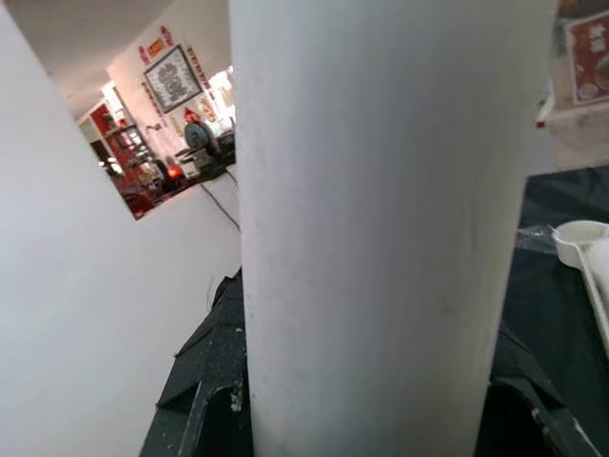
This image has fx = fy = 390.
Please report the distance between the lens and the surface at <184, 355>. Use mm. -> about 68 mm
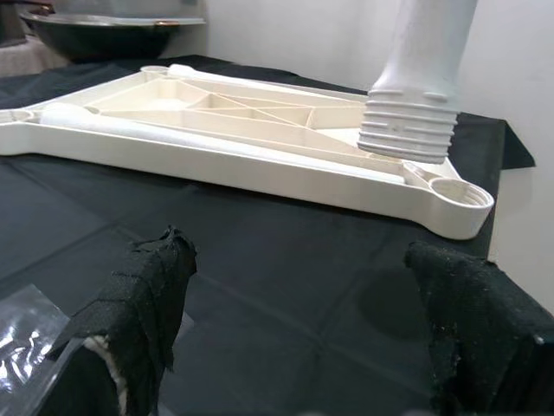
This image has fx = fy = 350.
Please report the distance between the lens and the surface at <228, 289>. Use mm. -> about 235 mm
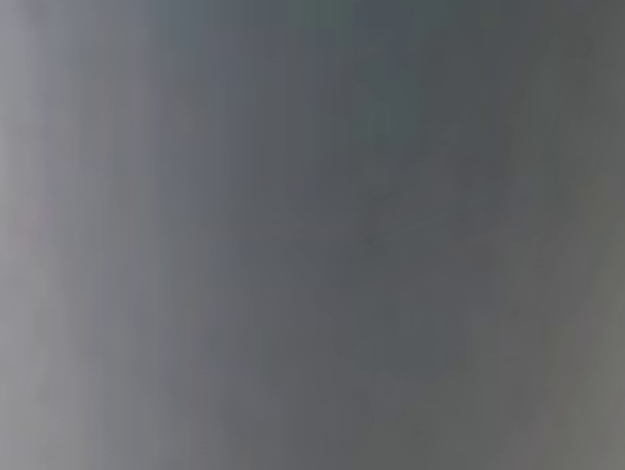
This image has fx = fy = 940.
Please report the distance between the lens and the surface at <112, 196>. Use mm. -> about 49 mm
